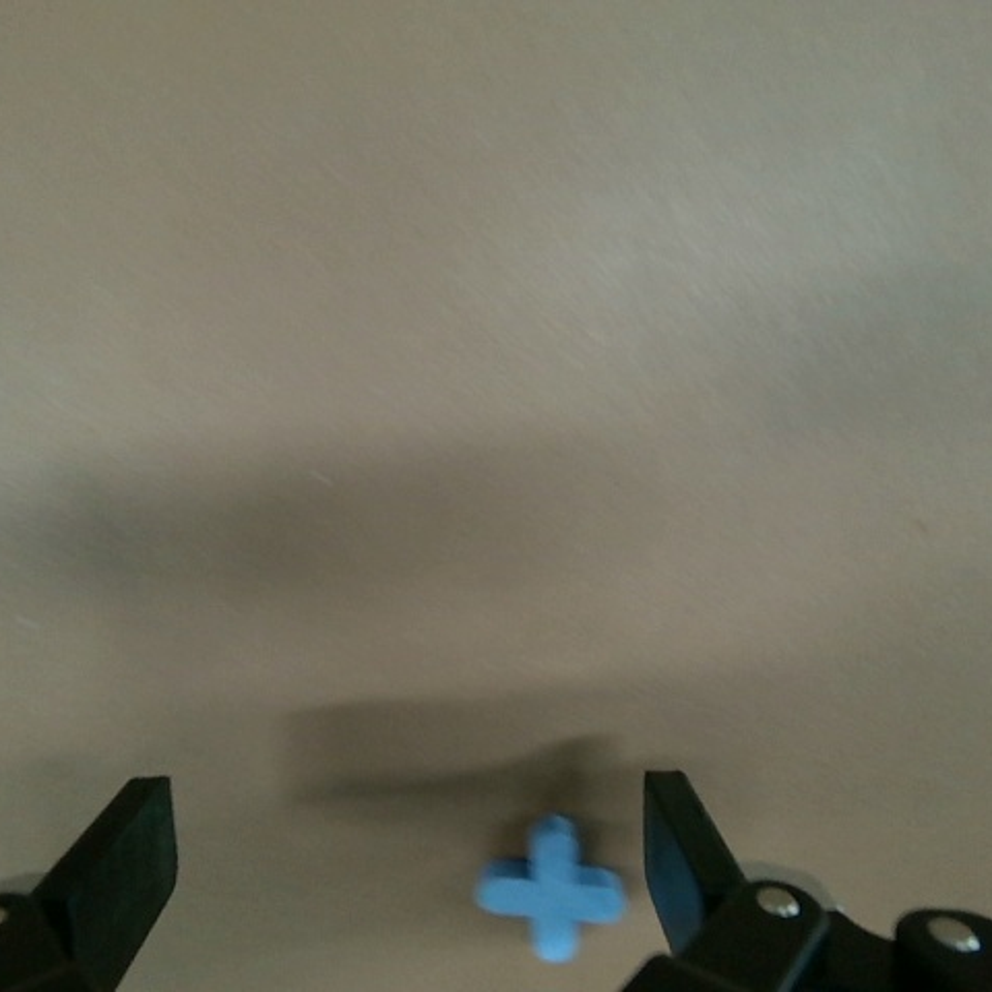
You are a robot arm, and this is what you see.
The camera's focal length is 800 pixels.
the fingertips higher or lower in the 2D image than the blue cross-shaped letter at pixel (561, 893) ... Higher.
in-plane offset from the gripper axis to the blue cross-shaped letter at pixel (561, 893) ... 1.2 inches to the right; 0.9 inches down.
